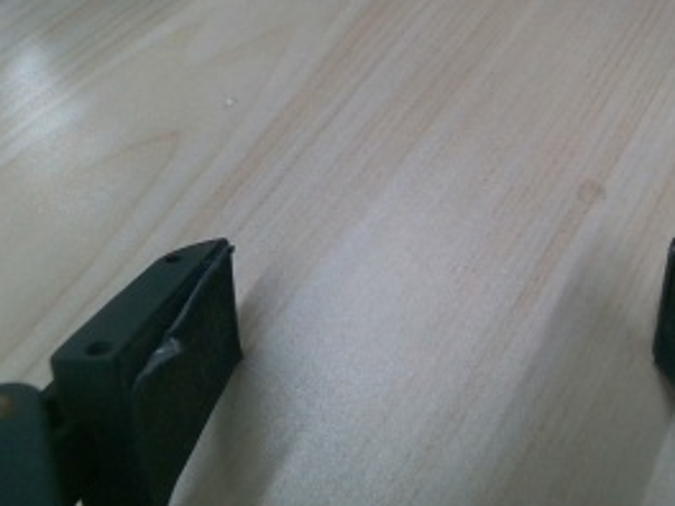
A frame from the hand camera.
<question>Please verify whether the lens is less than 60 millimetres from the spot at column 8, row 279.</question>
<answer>No</answer>
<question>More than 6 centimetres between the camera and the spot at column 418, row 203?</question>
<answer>Yes</answer>
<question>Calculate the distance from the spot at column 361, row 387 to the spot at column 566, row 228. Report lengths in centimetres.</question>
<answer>5.4</answer>
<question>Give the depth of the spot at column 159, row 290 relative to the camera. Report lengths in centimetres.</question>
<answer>7.5</answer>
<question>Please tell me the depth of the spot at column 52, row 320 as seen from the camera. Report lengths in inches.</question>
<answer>4.5</answer>
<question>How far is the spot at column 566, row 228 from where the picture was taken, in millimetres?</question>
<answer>114</answer>
